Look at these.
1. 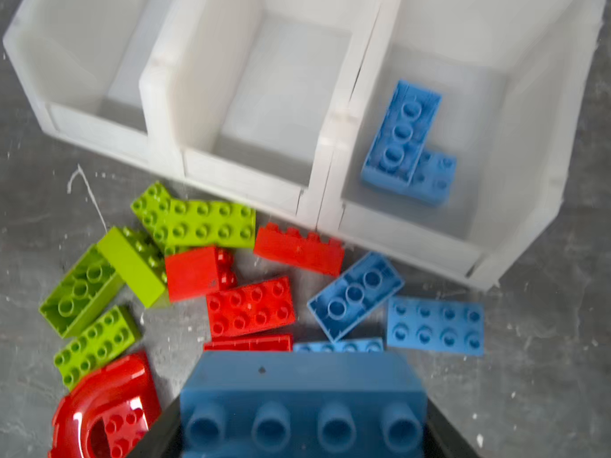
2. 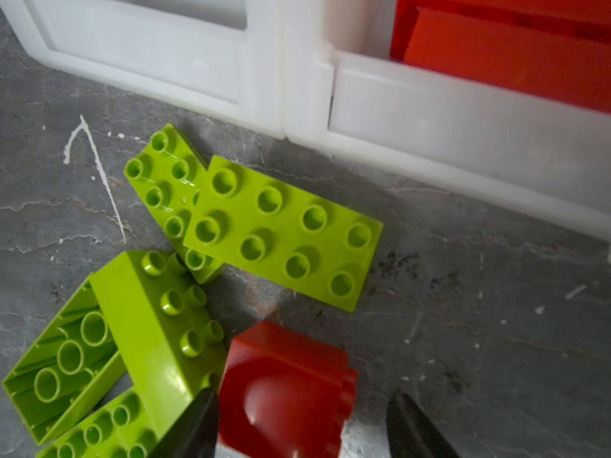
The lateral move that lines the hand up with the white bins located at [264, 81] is 1.1 centimeters left.
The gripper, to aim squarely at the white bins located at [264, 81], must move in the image up.
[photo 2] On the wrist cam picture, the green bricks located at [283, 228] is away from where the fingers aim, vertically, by 4.3 centimeters up.
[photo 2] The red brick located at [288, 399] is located 0.5 centimeters from the end effector's fingertips.
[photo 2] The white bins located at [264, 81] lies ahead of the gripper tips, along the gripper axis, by 3.8 centimeters.
